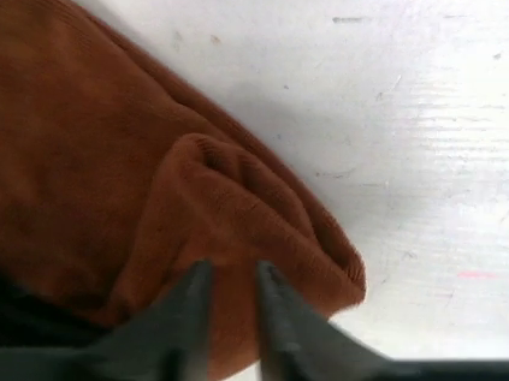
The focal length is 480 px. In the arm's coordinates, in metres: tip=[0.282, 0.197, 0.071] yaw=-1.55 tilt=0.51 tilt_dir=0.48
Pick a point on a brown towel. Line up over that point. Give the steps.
Brown towel: at (94, 174)
Going straight down, the gripper lands at: (248, 238)
Offset right in the picture ≈ -0.069 m
Offset up in the picture ≈ 0.012 m
Picture right, in the arm's axes = (cos(yaw), sin(yaw)) = (cos(-1.55), sin(-1.55)) = (0.021, -1.000)
Picture up, in the arm's axes = (-sin(yaw), cos(yaw)) = (1.000, 0.021)
Move = offset right × picture right + offset up × picture up = -0.069 × (0.021, -1.000) + 0.012 × (1.000, 0.021) = (0.011, 0.069) m
New position = tip + move = (0.282, 0.197) + (0.011, 0.069) = (0.293, 0.266) m
Distance to move = √(0.011² + 0.069²) = 0.070 m
Lined up already (within 0.02 m)? 0.070 ≥ 0.02, so no
